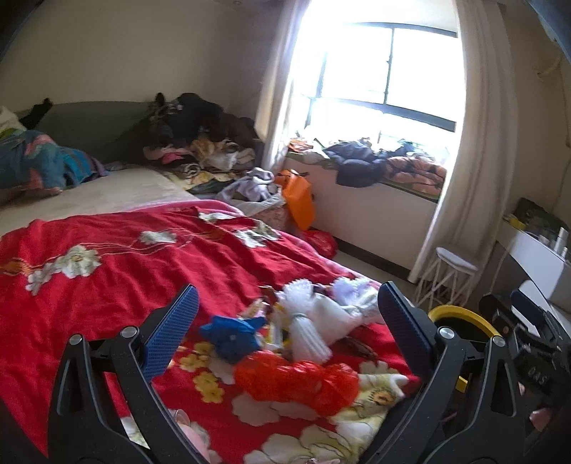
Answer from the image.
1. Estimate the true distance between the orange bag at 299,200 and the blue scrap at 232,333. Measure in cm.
146.2 cm
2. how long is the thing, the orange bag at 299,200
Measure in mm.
499 mm
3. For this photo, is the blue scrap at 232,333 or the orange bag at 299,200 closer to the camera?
The blue scrap
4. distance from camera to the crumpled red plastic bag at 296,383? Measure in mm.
190 mm
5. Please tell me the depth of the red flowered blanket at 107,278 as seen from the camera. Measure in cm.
31.5 cm
